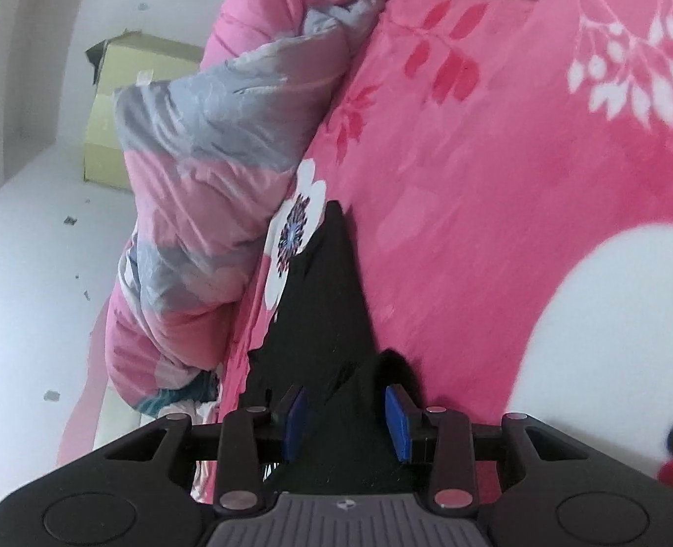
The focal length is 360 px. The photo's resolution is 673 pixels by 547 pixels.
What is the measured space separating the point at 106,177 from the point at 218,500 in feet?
8.96

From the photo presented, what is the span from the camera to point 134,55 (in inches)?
66.55

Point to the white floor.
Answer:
(20, 289)

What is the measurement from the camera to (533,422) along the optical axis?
0.08m

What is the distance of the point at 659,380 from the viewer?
0.07 meters

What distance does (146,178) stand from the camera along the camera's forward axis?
627 mm

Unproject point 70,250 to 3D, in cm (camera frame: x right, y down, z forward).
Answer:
(-158.1, -17.8, 178.6)

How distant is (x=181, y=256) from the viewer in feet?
2.12

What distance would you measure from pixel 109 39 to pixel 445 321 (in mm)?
2556

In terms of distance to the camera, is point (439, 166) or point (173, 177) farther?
point (173, 177)

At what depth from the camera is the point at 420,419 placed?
0.10 m

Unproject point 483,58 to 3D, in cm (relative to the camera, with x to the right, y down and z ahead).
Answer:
(10.2, -15.6, 21.7)

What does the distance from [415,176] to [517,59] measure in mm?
114

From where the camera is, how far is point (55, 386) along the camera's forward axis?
128.5 centimetres

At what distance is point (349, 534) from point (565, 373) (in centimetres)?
9.8

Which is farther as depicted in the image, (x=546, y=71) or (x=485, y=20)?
(x=485, y=20)

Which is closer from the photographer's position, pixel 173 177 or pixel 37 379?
pixel 173 177

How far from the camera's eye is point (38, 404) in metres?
1.19
